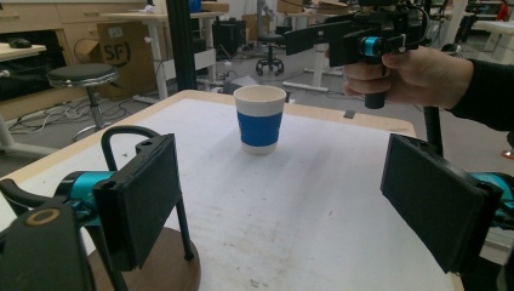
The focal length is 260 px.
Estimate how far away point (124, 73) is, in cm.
230.3
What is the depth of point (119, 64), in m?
2.255
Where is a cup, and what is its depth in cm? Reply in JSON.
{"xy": [263, 138], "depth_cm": 40.0}
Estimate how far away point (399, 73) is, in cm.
30.4
